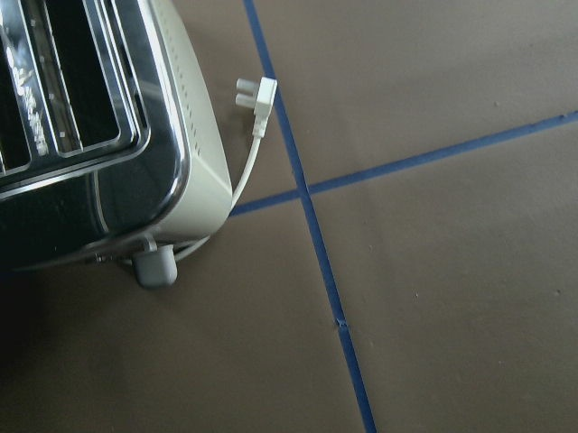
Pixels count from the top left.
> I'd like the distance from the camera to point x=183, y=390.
About 39.1cm from the camera.
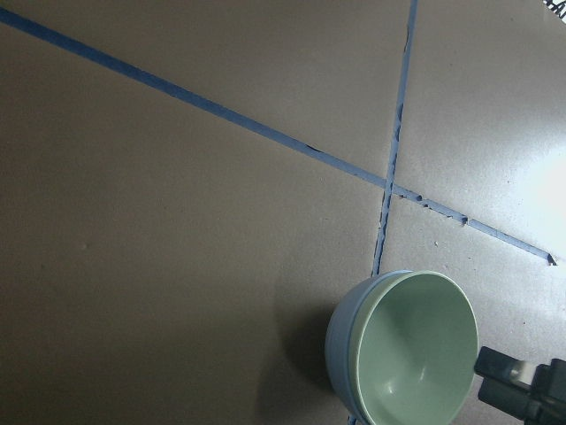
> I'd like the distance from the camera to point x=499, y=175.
About 53.0cm from the camera.
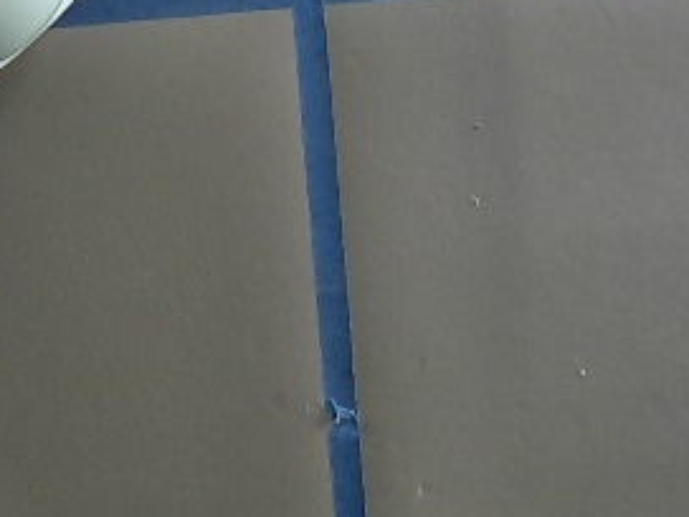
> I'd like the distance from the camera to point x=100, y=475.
About 36.0cm from the camera.
